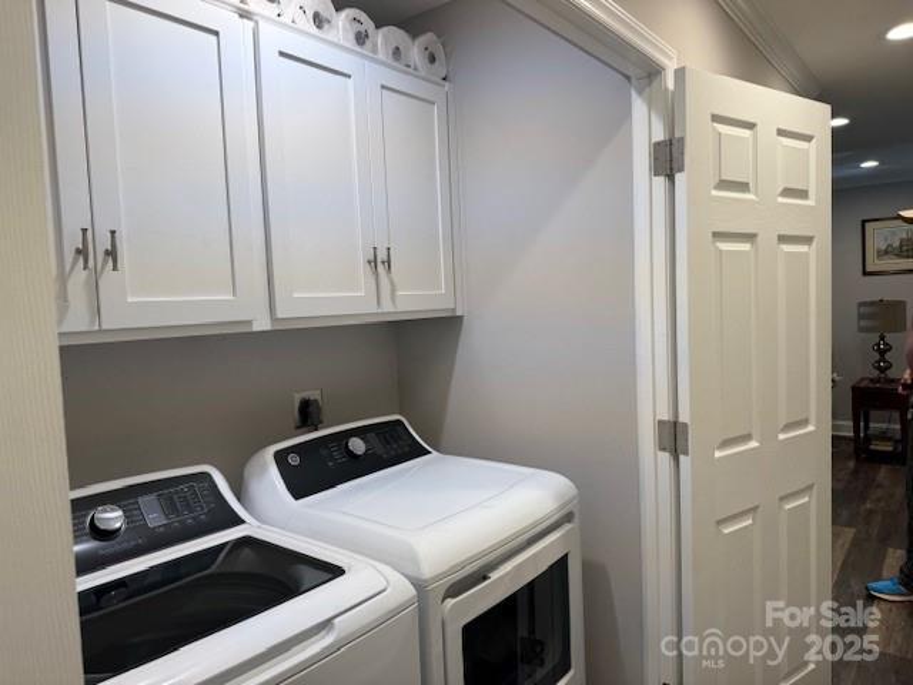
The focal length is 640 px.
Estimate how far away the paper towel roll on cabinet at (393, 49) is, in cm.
196.0
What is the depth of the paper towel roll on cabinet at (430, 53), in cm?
207.0
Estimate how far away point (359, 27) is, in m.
1.829
